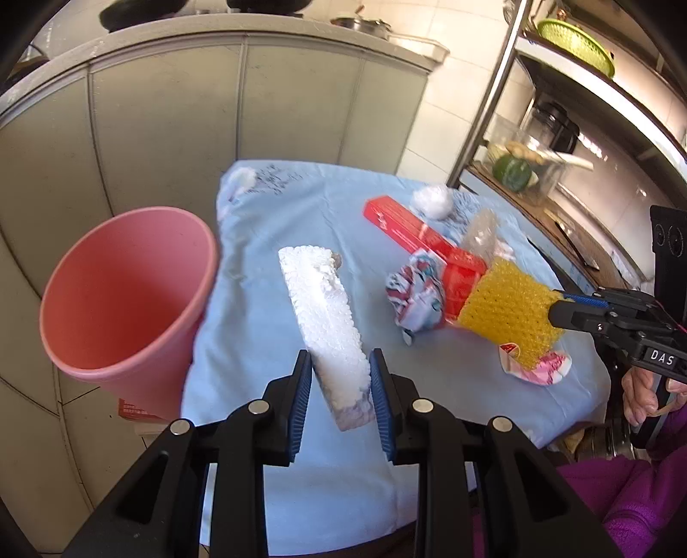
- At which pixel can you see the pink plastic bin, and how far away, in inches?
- column 125, row 301, 11.4 inches
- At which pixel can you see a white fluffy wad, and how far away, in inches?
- column 432, row 202, 13.9 inches
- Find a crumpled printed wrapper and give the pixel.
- column 414, row 292
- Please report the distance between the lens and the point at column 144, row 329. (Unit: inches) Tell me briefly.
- Somewhere near 13.3 inches.
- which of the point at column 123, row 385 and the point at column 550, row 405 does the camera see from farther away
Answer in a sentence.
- The point at column 550, row 405 is further.
